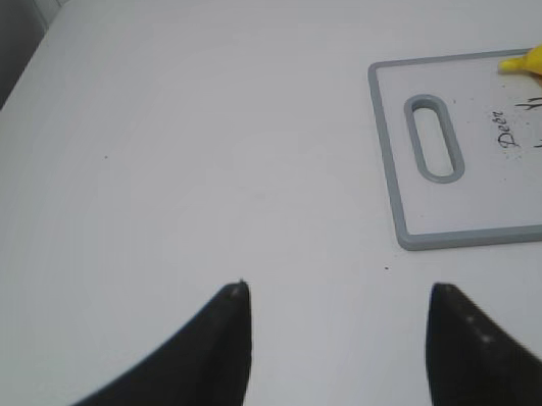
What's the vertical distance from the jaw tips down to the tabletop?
22.3 cm
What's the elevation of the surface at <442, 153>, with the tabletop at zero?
0.0 cm
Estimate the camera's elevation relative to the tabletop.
33.7 cm
